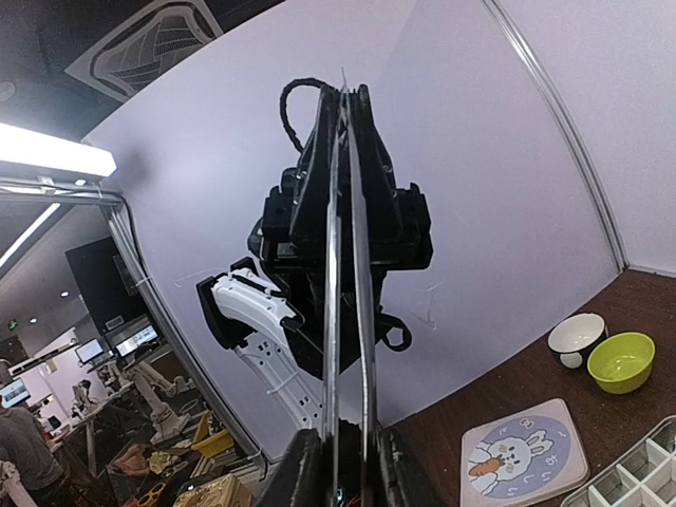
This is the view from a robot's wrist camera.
Is the point at x=82, y=39 further away from the camera than the point at x=47, y=377? Write 1 for yes and 0 for no. 0
Compute the depth of the point at x=594, y=87 in camera coordinates. Give it in cm. Roughly is fine. Approximately 57 centimetres.
Is it more than 76 centimetres from the camera to the point at x=547, y=379? Write 1 for yes and 0 for no. 0
Estimate depth: the point at x=494, y=48. Give it in cm. Roughly is fine. Approximately 70 centimetres.
Distance of the point at x=424, y=338 from the lens? Give it in cm. Roughly is fine. Approximately 74 centimetres.
